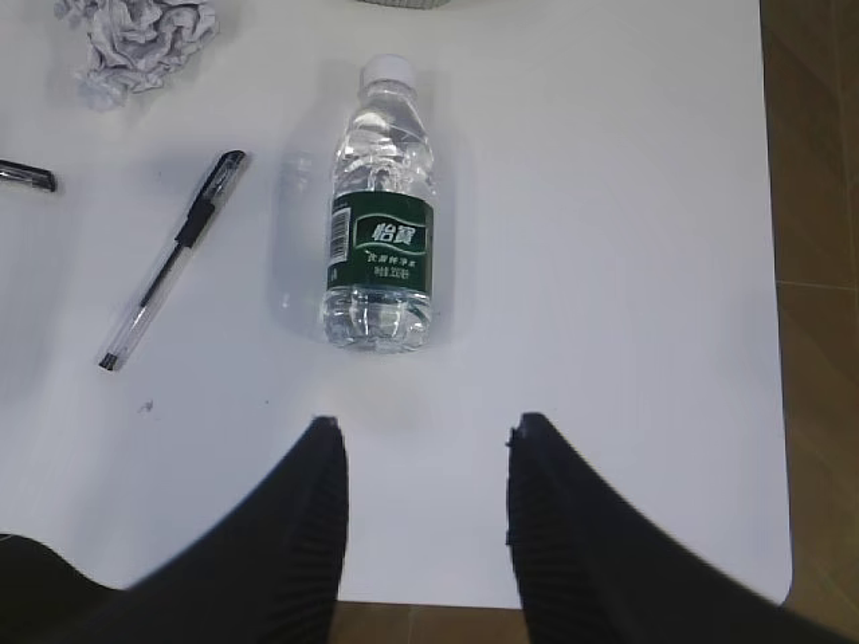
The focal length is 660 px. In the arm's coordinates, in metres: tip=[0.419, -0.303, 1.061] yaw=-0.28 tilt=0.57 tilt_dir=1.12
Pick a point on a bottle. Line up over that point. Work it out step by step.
Bottle: pixel (377, 309)
Going straight down, the gripper lands at: (367, 400)
Gap right in the image ≈ 0.004 m
Gap up in the image ≈ 0.049 m
Image right, in the arm's axes = (cos(yaw), sin(yaw)) = (cos(-0.28), sin(-0.28)) = (0.961, -0.276)
Image up, in the arm's axes = (-sin(yaw), cos(yaw)) = (0.276, 0.961)
Move = gap right × image right + gap up × image up = 0.004 × (0.961, -0.276) + 0.049 × (0.276, 0.961) = (0.017, 0.046) m
New position = tip + move = (0.419, -0.303) + (0.017, 0.046) = (0.436, -0.257) m
Length of the move = √(0.017² + 0.046²) = 0.049 m
Lined up already (within 0.02 m)? 0.049 ≥ 0.02, so no
